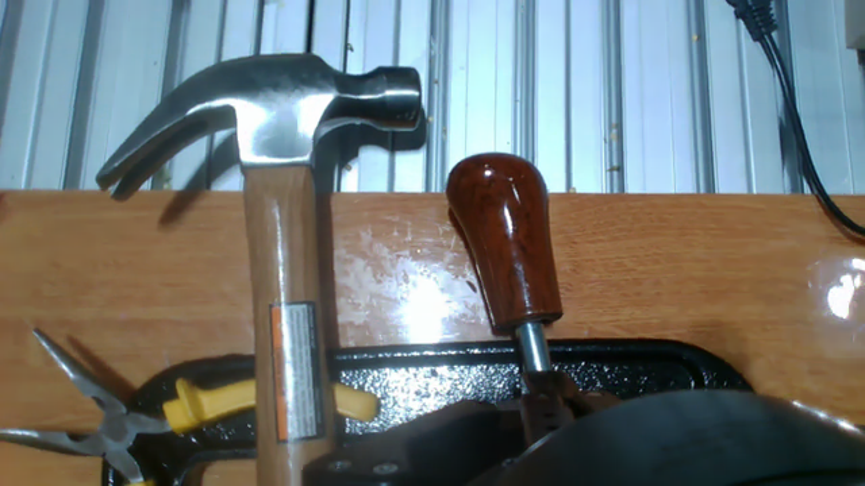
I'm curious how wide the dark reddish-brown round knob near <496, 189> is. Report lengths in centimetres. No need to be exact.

Somewhere near 3 cm.

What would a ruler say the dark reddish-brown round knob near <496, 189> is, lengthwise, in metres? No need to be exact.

It comes to about 0.07 m.

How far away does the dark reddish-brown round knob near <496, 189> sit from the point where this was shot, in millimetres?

Somewhere near 252 mm.

